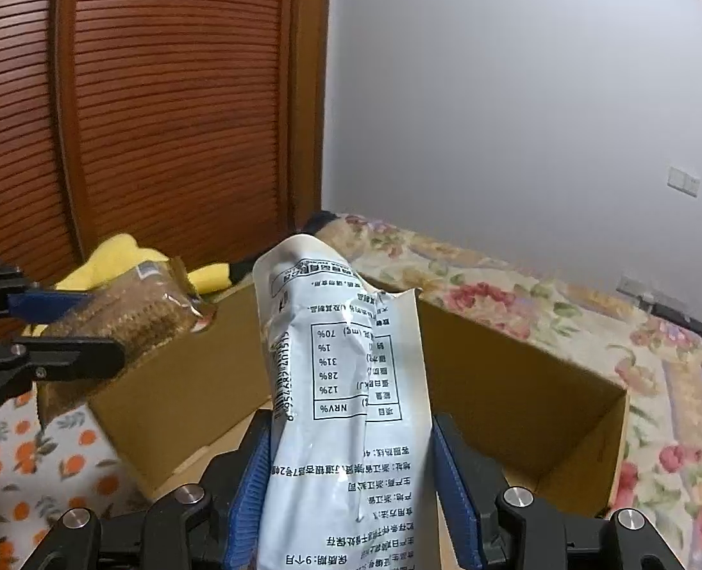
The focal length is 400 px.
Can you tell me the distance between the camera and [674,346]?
35.01 inches

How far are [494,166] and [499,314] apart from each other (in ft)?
3.45

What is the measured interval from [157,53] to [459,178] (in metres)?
1.55

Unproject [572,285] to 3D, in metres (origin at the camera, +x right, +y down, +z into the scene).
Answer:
(0.724, -0.009, 1.152)

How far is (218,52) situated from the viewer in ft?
2.84

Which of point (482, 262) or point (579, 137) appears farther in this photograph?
point (579, 137)

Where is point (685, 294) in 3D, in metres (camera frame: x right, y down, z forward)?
(1.675, 0.007, 1.452)

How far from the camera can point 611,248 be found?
1617 mm

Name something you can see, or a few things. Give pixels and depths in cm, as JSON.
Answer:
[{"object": "box", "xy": [497, 360], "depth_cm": 28.0}, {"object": "pale blue-white snack pouch", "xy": [349, 444], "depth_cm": 9.1}]

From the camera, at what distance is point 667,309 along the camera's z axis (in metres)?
1.51

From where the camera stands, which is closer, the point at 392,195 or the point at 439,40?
the point at 439,40

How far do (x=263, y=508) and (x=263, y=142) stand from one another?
118.7cm

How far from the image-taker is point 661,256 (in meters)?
1.48

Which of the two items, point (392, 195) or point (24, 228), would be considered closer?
point (24, 228)

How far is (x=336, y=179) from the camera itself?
7.531 feet

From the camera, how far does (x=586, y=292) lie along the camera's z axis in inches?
44.20

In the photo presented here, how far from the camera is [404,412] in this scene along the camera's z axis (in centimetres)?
10.1

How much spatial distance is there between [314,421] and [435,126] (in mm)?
1996
